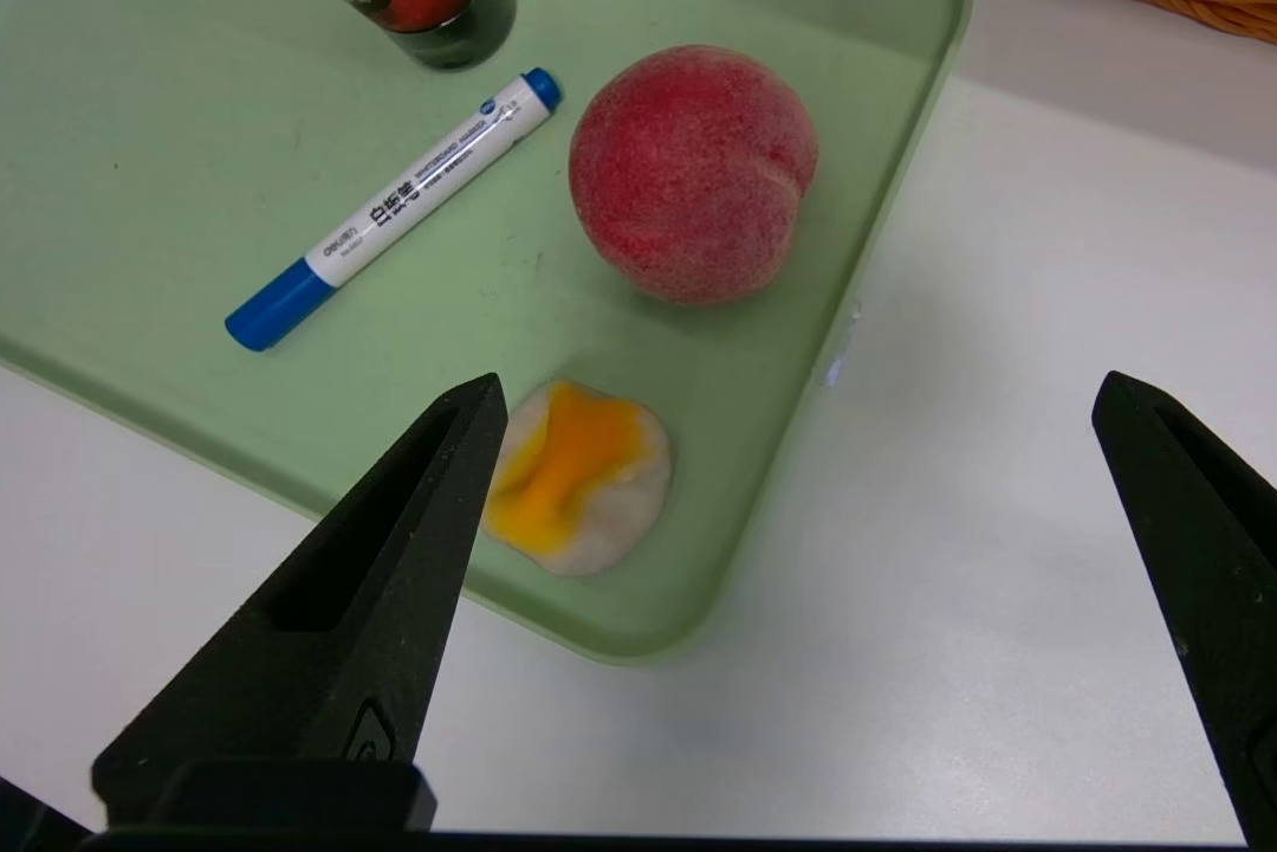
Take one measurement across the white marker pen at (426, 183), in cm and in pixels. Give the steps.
Real size ≈ 14.5 cm
Endpoints: (237, 340), (552, 79)
Apparent size = √((552 - 237)² + (340 - 79)²) = 409 px
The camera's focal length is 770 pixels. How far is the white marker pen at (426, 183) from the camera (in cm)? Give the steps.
Depth = focal length · real size / apparent size = 770 · 14.5 / 409 = 27.3 cm
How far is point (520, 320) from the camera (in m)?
0.272
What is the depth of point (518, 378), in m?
0.270
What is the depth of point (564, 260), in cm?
27.2
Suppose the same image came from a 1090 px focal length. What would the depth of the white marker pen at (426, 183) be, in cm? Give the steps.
Depth = focal length · real size / apparent size = 1090 · 14.5 / 409 = 38.6 cm
